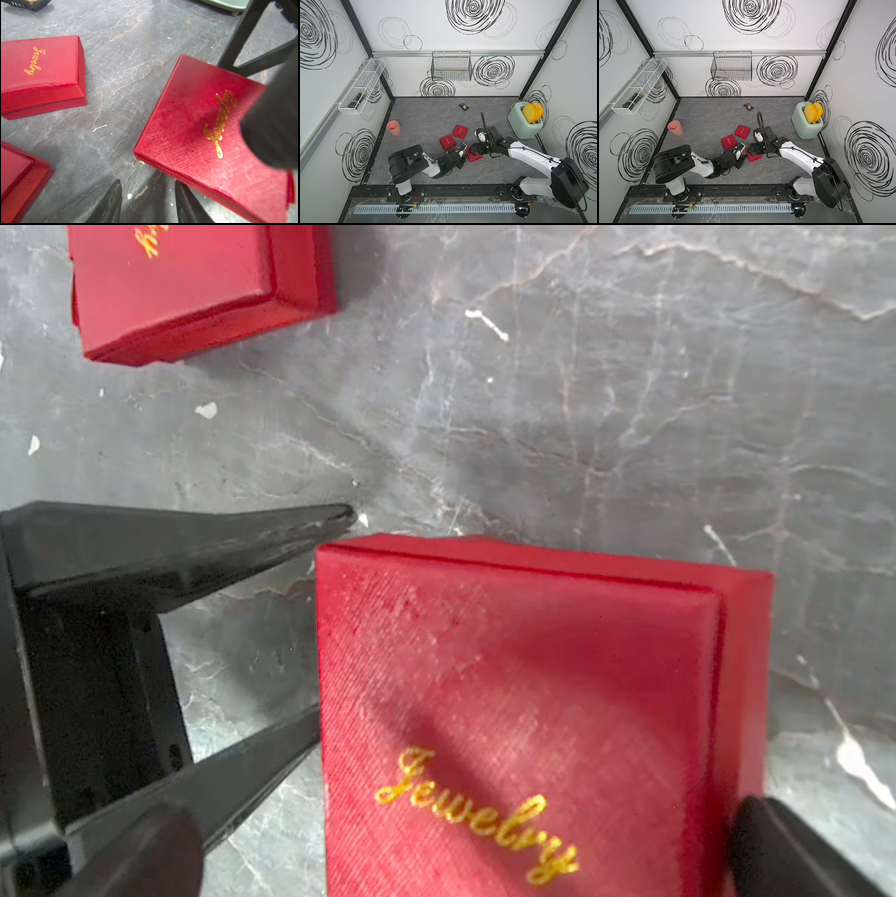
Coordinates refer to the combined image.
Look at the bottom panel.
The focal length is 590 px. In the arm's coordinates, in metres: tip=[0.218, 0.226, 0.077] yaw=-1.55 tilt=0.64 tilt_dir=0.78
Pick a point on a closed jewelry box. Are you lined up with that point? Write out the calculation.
Closed jewelry box: pixel (516, 744)
Where the gripper would land if it went straight down: (495, 799)
Error right in the image ≈ 0.004 m
Error up in the image ≈ 0.010 m
Image right, in the arm's axes = (cos(yaw), sin(yaw)) = (cos(-1.55), sin(-1.55)) = (0.021, -1.000)
Image up, in the arm's axes = (-sin(yaw), cos(yaw)) = (1.000, 0.021)
Move = error right × image right + error up × image up = 0.004 × (0.021, -1.000) + 0.010 × (1.000, 0.021) = (0.010, -0.004) m
Goal = tip + move = (0.218, 0.226) + (0.010, -0.004) = (0.228, 0.222) m
Distance to move = √(0.010² + (-0.004)²) = 0.011 m
Lined up (within 0.02 m)? 0.011 < 0.02, so yes
